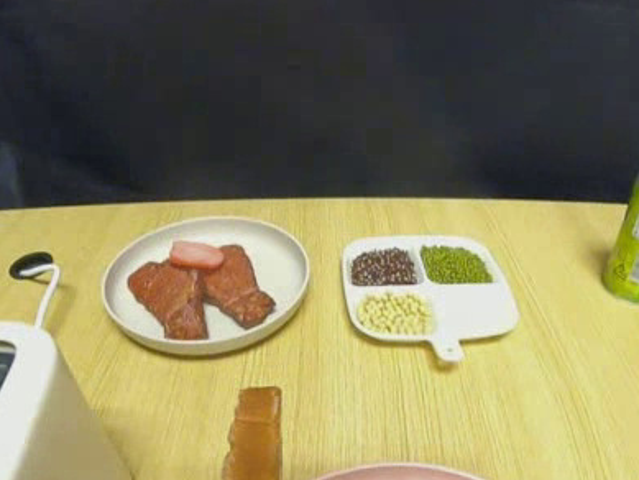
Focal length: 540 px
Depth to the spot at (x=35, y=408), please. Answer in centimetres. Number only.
19.0
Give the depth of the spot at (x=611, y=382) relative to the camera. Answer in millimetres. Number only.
407
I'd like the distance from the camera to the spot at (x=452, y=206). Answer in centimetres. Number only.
68.8
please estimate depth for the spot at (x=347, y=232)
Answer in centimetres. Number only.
62.4
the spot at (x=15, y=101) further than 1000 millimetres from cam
no
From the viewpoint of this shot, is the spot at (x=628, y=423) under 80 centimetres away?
yes
